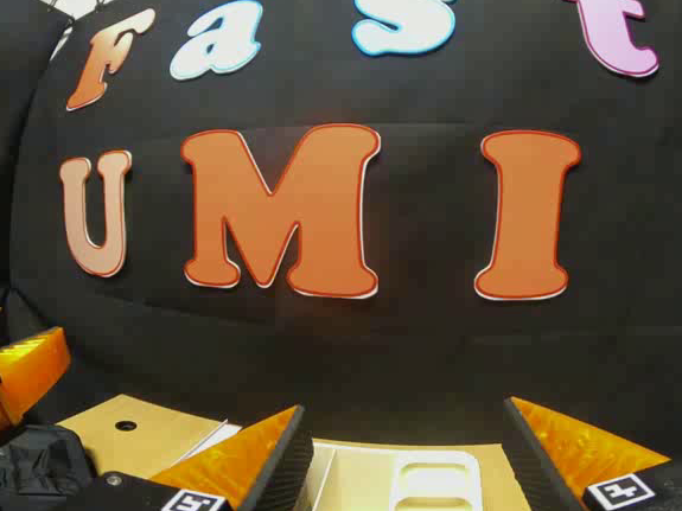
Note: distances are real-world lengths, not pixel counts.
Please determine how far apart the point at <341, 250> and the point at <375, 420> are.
15.3 inches
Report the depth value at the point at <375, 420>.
26.8 inches
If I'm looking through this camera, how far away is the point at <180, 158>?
25.6 inches
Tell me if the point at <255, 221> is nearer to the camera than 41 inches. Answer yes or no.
Yes
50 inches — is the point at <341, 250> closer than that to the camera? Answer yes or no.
Yes
